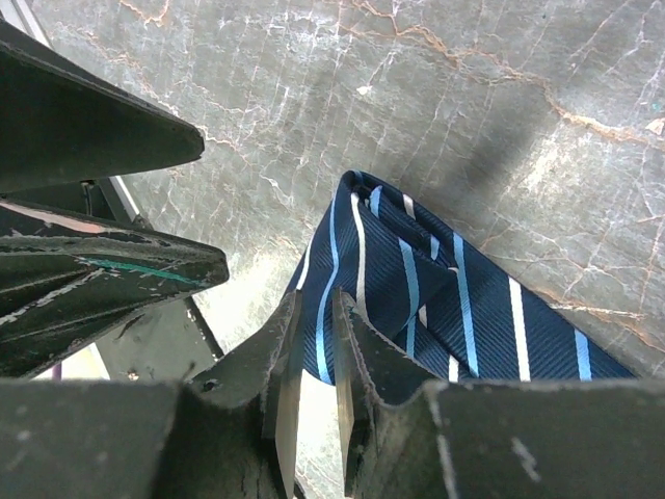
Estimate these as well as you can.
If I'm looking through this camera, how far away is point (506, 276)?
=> 156mm
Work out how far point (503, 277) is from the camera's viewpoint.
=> 157mm
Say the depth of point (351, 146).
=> 197mm
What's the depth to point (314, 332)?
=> 160mm
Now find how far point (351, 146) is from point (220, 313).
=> 125mm
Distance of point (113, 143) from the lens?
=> 156mm
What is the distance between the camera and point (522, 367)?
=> 153mm
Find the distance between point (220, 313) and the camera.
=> 257mm
